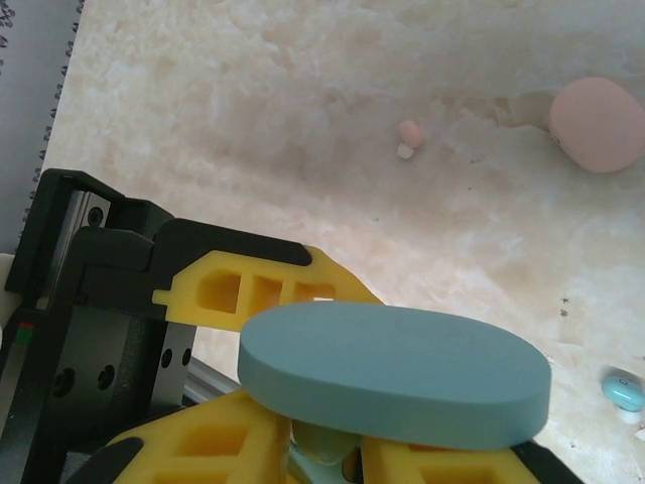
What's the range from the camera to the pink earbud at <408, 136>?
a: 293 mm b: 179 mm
a

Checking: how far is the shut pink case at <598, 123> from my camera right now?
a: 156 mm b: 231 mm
b

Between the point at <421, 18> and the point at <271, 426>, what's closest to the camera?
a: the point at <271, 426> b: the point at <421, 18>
a

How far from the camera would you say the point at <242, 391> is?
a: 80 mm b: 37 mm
a

